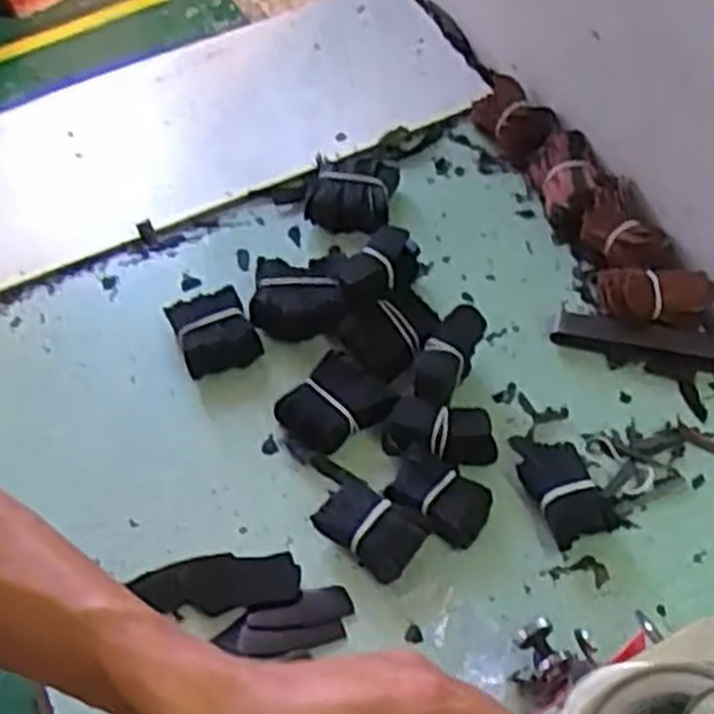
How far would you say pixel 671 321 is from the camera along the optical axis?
665mm

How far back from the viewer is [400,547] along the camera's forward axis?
56.8 cm

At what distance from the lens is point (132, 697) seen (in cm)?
31.7

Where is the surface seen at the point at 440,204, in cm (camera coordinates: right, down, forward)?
(7.1, -12.6, 78.2)

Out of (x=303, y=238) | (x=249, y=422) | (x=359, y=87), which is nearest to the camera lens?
(x=249, y=422)

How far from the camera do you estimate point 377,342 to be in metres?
0.683

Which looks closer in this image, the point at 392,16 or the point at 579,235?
the point at 579,235

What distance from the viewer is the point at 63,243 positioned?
0.778 m

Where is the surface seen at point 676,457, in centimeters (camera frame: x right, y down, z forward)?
(22.2, 7.1, 61.5)

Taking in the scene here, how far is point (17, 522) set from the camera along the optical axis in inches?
13.94

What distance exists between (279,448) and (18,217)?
336 mm

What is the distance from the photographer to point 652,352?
26.11 inches

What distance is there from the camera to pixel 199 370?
68.6 centimetres

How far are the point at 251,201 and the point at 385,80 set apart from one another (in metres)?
0.184

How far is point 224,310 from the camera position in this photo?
69.4 centimetres

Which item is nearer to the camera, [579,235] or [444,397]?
[444,397]

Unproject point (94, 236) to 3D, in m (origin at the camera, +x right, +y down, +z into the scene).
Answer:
(-0.220, -0.098, 0.782)

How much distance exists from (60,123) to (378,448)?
446mm

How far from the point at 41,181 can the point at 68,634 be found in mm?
589

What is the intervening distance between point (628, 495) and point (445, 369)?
0.493ft

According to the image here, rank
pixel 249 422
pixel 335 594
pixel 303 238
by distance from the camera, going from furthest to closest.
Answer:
pixel 303 238 → pixel 249 422 → pixel 335 594

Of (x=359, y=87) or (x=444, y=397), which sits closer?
(x=444, y=397)

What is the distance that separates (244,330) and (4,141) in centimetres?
33.7
